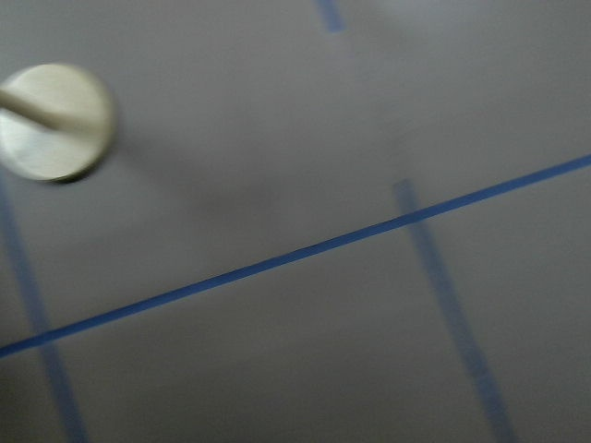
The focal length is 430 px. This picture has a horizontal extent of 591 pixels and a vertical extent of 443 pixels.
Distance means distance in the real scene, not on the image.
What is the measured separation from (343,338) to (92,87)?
36.3 cm

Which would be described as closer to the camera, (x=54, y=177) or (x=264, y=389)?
(x=264, y=389)

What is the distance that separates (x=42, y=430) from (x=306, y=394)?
262 millimetres

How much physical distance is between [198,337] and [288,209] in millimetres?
154

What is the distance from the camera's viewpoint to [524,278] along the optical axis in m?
0.410

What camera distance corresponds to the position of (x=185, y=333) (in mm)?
421

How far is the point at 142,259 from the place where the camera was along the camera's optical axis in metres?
0.431

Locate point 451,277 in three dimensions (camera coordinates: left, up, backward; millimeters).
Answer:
(-149, -51, -414)

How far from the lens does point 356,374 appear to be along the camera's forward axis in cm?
40.9

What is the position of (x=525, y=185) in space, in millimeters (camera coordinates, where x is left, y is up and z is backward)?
(-225, 38, -420)

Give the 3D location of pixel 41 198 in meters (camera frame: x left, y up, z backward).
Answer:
(0.263, 0.026, -0.442)

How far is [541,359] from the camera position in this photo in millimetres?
402

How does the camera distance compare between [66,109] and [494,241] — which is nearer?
[494,241]

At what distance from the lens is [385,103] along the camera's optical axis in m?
0.434

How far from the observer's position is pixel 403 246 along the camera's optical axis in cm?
41.9

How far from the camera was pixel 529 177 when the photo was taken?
0.420 meters

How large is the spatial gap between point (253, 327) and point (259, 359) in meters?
0.031

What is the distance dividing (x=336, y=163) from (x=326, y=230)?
0.222 feet

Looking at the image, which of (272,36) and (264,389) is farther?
(272,36)

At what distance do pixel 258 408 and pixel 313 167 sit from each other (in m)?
0.240

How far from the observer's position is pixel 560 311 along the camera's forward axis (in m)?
0.406
